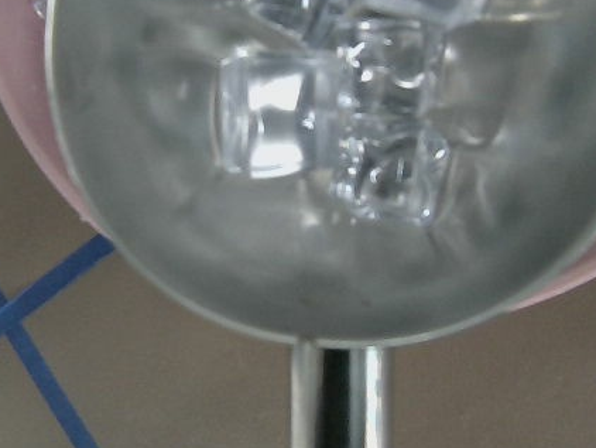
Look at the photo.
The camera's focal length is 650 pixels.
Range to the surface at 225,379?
26.0 cm
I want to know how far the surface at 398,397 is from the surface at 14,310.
16.5 cm
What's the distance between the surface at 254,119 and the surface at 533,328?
14.3 cm
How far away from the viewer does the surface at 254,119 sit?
14.2 cm
